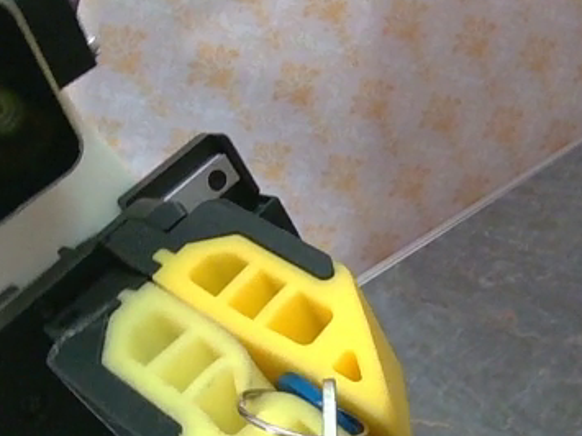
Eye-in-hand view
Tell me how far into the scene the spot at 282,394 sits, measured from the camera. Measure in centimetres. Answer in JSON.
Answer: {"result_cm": 11.4}
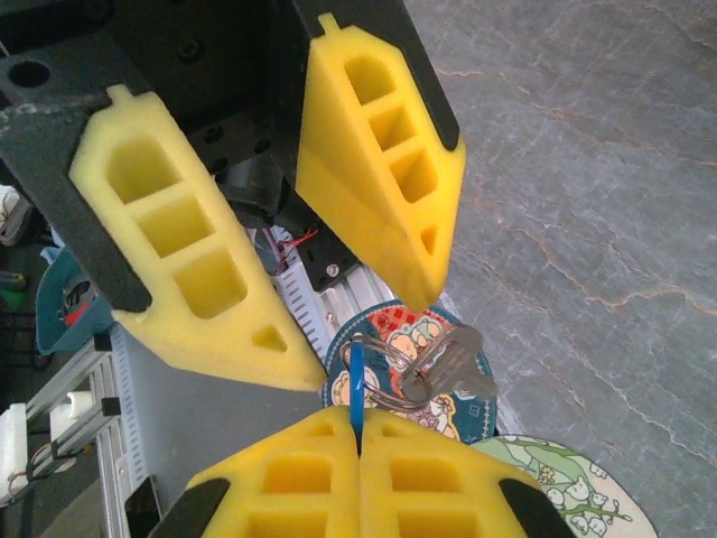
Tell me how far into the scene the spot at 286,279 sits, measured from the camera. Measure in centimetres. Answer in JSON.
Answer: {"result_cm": 52.2}
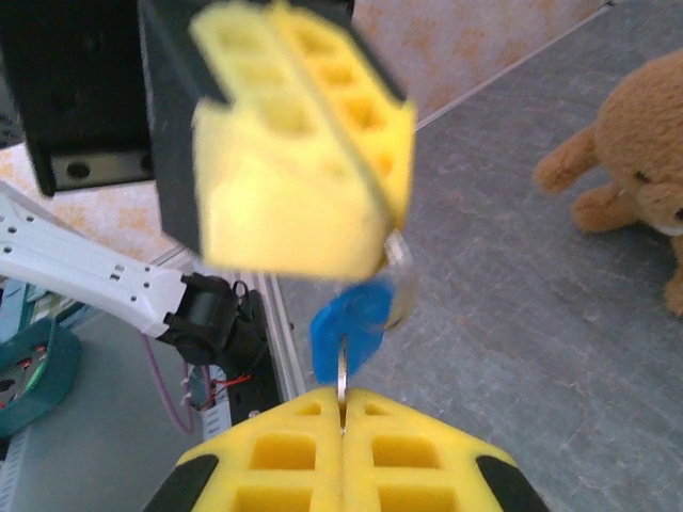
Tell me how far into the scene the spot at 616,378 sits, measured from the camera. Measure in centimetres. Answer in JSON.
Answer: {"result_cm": 35.6}
